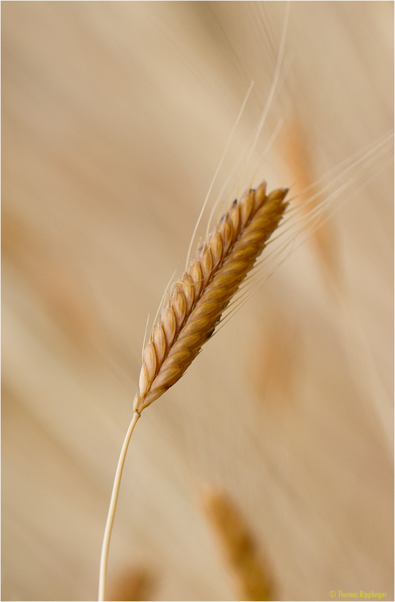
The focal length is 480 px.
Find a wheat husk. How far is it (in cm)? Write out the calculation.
Position in the image: (207, 290)
Edges: (133, 409), (278, 189)
Size in pixels = sqrt((278 - 133)^2 + (409 - 189)^2) = 263 px
Actual size: about 6.2 cm
Depth = focal length * actual size / size in pixels = 480 * 6.2 / 263 = 11.3 cm
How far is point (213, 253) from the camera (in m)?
0.113
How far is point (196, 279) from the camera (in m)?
0.113
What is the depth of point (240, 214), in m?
0.113
